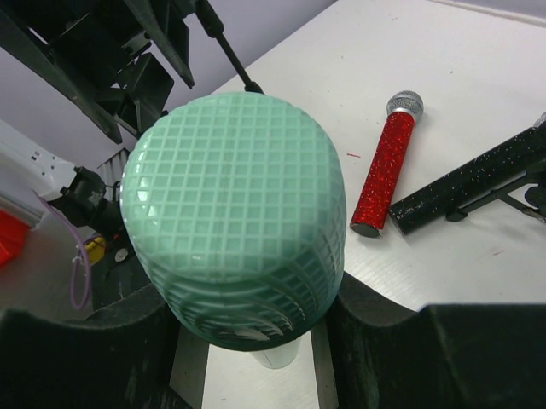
**Question:** In the real world, how wide is the mint-green microphone near (234, 209)?
1) 2.1 centimetres 2) 0.5 centimetres 3) 4.4 centimetres 4) 1.0 centimetres
**Answer:** 3) 4.4 centimetres

**Question:** Distance, the mint-green microphone near (234, 209) to the red microphone near (404, 106)?
1) 32.1 centimetres 2) 47.3 centimetres
**Answer:** 2) 47.3 centimetres

**Question:** Give an estimate of the overall length of the mint-green microphone near (234, 209).
1) 6.2 centimetres 2) 3.5 centimetres 3) 1.2 centimetres 4) 2.0 centimetres
**Answer:** 1) 6.2 centimetres

